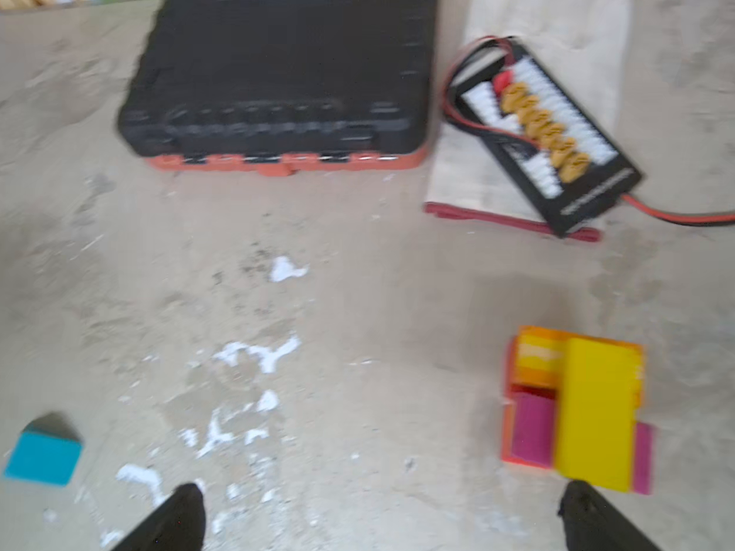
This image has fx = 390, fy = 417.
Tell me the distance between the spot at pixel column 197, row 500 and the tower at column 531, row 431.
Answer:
~0.154 m
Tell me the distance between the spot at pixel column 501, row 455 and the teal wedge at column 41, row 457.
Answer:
~0.328 m
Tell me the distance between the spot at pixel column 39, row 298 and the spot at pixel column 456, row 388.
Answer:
~0.376 m
